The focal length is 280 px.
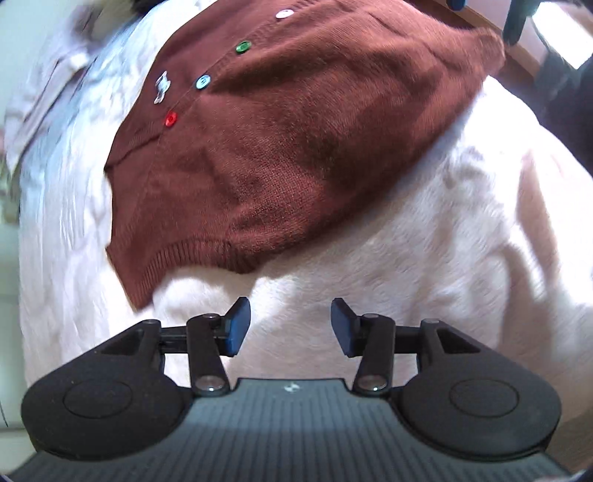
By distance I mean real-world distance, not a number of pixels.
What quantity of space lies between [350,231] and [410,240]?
47mm

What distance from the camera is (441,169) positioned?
18.3cm

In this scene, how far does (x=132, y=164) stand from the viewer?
1.186 ft

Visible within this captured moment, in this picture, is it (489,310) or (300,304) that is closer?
(489,310)

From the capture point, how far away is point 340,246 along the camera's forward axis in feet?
0.695

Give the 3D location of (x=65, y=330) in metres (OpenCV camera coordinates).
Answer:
(-0.484, 0.193, 0.420)

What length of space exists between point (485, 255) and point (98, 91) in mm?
938

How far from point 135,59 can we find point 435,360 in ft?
2.519

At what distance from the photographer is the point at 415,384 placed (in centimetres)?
5.7

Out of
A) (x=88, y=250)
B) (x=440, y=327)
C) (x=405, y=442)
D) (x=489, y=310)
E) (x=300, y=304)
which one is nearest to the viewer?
(x=405, y=442)

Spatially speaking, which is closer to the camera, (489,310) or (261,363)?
(489,310)

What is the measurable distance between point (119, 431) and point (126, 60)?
81.9 cm

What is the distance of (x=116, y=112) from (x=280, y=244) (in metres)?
0.544

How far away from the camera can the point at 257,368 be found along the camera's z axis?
228 mm

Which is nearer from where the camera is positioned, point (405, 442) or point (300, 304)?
point (405, 442)

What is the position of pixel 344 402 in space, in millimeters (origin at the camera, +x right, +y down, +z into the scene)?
(12, 37, 55)

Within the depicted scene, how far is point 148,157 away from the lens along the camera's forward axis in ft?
1.109

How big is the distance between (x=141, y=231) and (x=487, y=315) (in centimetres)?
37.3

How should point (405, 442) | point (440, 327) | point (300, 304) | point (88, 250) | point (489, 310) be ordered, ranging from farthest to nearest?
point (88, 250)
point (300, 304)
point (489, 310)
point (440, 327)
point (405, 442)

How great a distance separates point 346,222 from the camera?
0.213m

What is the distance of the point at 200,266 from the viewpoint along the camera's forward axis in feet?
0.876

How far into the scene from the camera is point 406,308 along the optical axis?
0.185 meters

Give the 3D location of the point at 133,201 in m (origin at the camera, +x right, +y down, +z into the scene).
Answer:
(-0.221, -0.054, 0.340)
